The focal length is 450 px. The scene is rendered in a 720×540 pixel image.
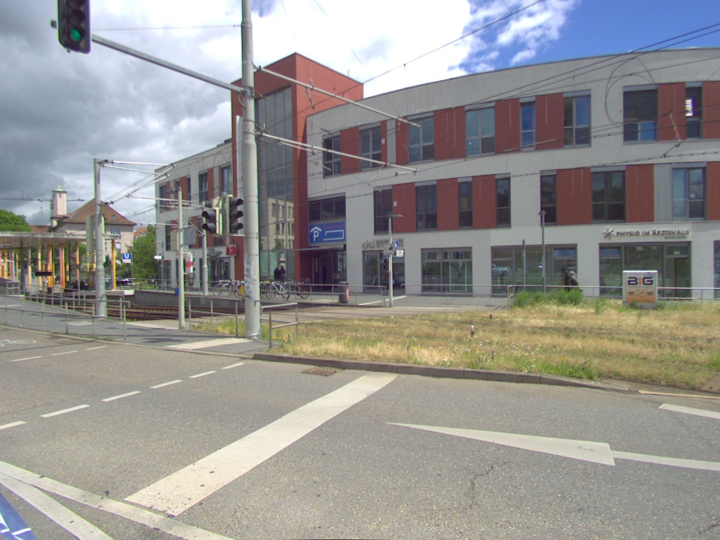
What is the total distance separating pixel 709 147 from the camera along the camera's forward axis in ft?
76.3

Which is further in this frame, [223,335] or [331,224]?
[331,224]

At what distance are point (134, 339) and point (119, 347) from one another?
1192mm

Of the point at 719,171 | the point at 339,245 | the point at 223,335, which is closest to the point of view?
the point at 223,335

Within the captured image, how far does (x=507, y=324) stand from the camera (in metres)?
13.3

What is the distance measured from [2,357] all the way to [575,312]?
53.6 feet

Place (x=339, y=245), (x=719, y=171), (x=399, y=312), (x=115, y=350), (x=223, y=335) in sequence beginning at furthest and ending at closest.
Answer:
(x=339, y=245) → (x=719, y=171) → (x=399, y=312) → (x=223, y=335) → (x=115, y=350)

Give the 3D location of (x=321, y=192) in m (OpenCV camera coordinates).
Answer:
(-2.71, -5.19, 30.96)

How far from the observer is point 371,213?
93.6 ft

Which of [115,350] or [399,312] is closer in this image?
[115,350]

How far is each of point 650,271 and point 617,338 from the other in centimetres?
922

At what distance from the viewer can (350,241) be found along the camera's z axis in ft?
96.4

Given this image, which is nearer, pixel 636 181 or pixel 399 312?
pixel 399 312

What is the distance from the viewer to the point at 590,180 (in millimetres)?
23977

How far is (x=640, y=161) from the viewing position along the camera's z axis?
2358cm

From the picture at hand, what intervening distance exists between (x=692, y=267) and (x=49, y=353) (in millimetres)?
27372

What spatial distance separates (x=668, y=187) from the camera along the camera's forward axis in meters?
23.5

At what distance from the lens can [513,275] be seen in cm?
2514

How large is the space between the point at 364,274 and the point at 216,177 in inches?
722

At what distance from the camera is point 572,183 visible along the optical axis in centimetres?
2419

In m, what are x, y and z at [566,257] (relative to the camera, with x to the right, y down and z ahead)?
(11.01, -0.68, 24.50)

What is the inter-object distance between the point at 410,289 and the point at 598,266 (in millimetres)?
10030

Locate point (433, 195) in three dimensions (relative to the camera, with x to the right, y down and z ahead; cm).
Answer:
(427, -426, 2668)
